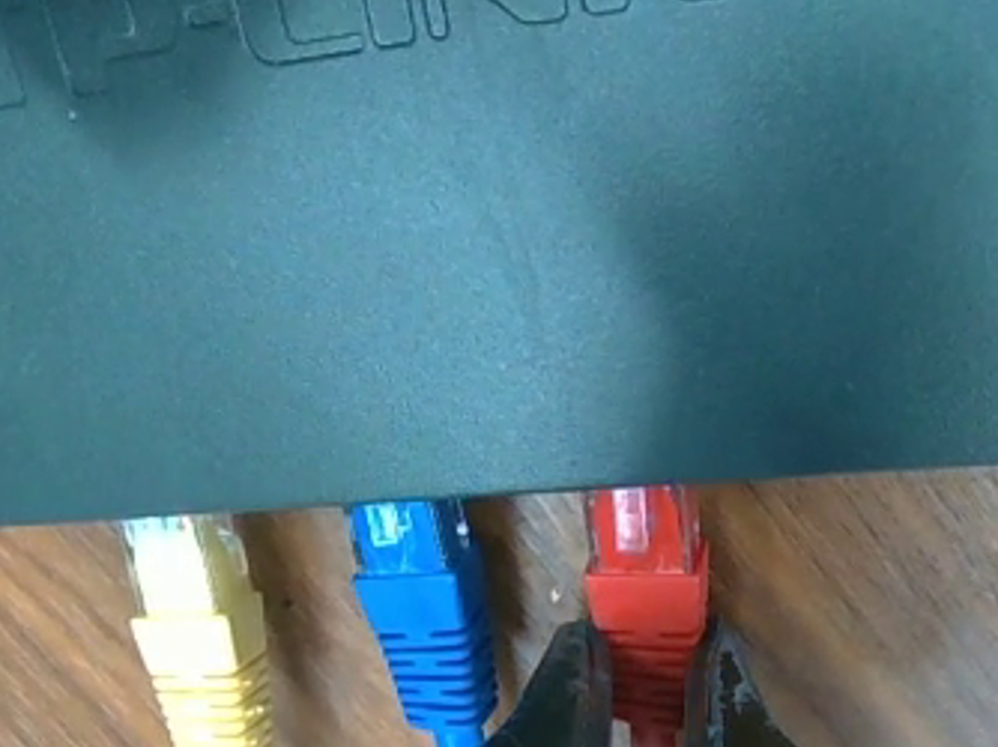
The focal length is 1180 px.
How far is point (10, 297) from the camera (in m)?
0.119
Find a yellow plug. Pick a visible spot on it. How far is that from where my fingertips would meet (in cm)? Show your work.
Where the fingertips would meet: at (649, 638), depth ≈ 14.9 cm
Yellow plug: at (195, 628), depth ≈ 14.5 cm
Ahead = object depth − fingertip depth = 14.5 − 14.9 = -0.4 cm
Right of the fingertips ≈ -5.6 cm
Down from the fingertips ≈ -0.2 cm
Distance = √(ahead² + right² + down²) = √((-0.4)² + (-5.6)² + (-0.2)²) = 5.6 cm
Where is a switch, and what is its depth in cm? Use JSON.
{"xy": [578, 177], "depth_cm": 10.6}
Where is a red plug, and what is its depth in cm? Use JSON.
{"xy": [643, 578], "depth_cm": 12.9}
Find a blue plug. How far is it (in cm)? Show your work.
Location: (410, 599)
Opposite edges: (377, 643), (492, 624)
Apparent span = √((492 − 377)² + (643 − 624)²) = 117 px
Actual span ≈ 1.4 cm
Distance = focal length × actual span ÷ apparent span = 1180 × 1.4 ÷ 117 = 14.1 cm
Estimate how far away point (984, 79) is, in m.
0.098
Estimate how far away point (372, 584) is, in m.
0.138
